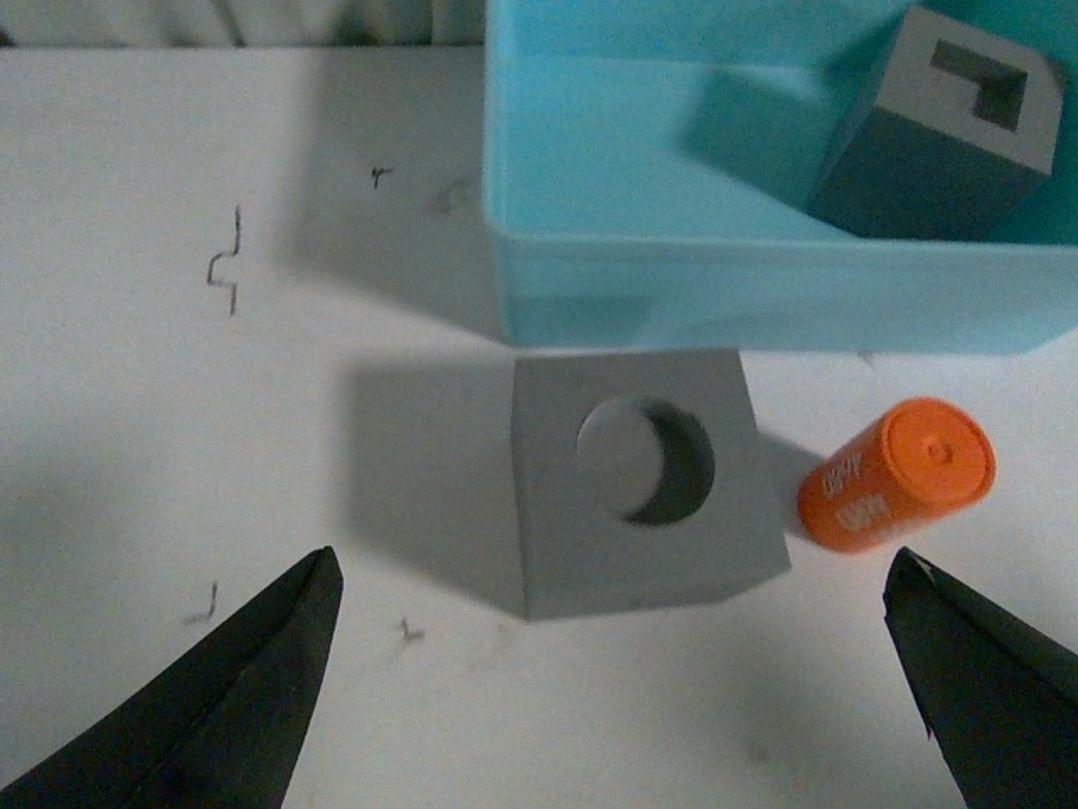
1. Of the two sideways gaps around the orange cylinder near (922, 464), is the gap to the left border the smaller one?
No.
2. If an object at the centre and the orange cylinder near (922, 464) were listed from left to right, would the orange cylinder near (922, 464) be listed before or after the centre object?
After.
